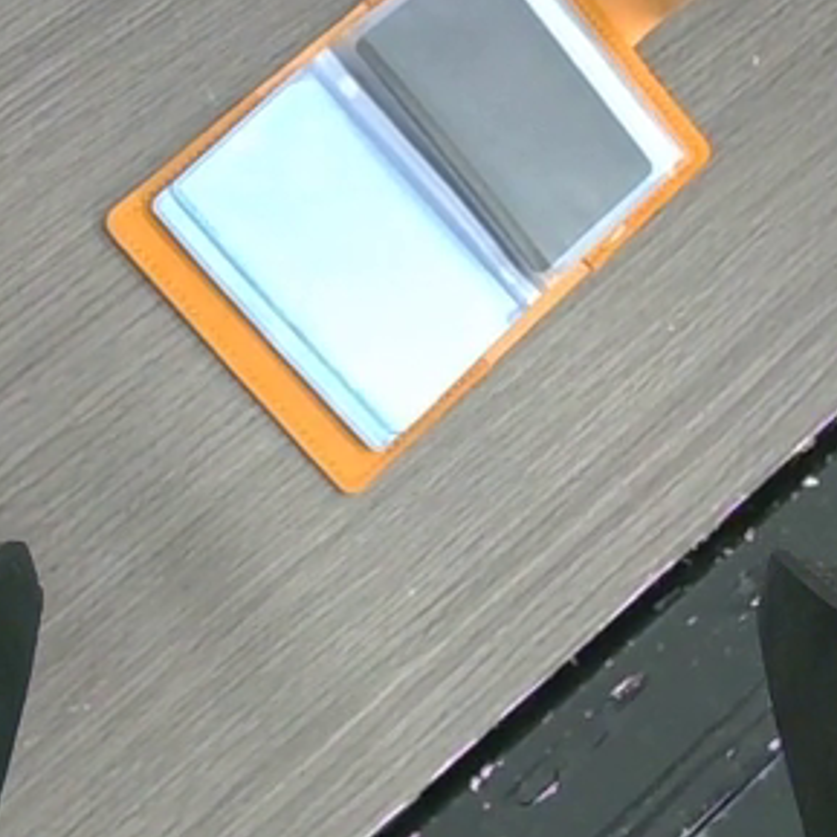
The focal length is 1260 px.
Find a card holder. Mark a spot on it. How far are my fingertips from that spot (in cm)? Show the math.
Where the fingertips would meet: at (390, 570), depth ≈ 14.9 cm
Card holder: at (421, 181), depth ≈ 36.2 cm
Forward = object depth - fingertip depth = 36.2 - 14.9 = 21.3 cm
Right of the fingertips ≈ 0.4 cm
Down from the fingertips ≈ -8.6 cm
Straight-line distance = √(forward² + right² + down²) = √(21.3² + 0.4² + (-8.6)²) = 23.0 cm
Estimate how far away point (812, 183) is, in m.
0.41
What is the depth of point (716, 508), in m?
0.39
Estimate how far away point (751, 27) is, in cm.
40.4
